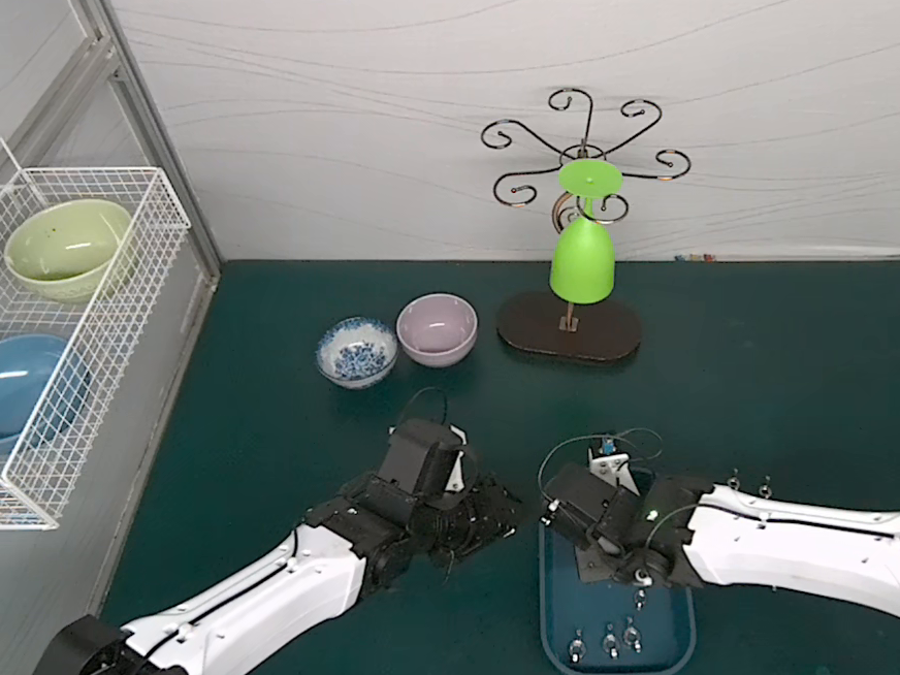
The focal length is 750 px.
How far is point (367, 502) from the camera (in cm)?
68.2
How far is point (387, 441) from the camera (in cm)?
68.0
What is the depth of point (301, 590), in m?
0.55
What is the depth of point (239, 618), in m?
0.50
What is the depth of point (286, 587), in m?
0.54
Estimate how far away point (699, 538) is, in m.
0.58
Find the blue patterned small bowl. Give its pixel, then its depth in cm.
(353, 354), 110.3 cm
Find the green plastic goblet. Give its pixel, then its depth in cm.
(583, 250), 92.7 cm
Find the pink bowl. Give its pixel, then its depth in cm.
(439, 330), 110.3 cm
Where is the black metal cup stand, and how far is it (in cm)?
(580, 318), 113.7 cm
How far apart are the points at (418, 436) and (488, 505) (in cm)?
12.0
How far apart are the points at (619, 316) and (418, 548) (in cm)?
56.0
